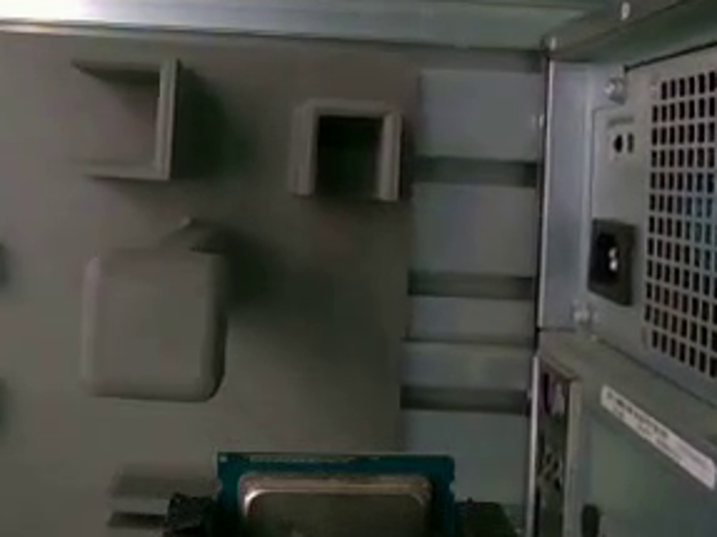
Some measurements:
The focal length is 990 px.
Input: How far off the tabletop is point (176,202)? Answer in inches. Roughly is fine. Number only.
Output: 0
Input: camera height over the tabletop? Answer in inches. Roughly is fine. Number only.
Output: 14
